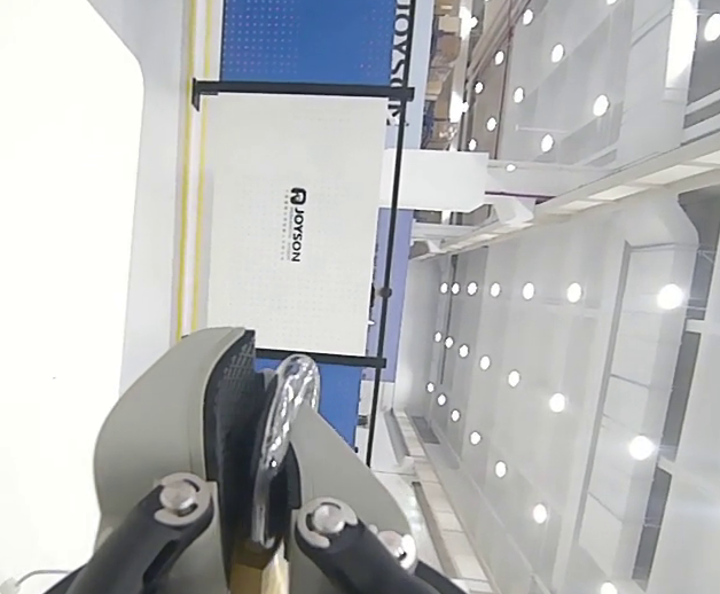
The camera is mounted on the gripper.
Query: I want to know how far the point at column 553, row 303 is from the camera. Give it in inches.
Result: 355.9 in
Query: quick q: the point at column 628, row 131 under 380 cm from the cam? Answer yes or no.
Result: no
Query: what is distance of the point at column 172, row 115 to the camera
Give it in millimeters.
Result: 2655 mm
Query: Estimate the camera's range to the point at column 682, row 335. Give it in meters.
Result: 6.975 m
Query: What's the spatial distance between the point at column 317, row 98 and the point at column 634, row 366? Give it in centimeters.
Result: 615.9 cm
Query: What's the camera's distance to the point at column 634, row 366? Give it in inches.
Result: 295.4 in
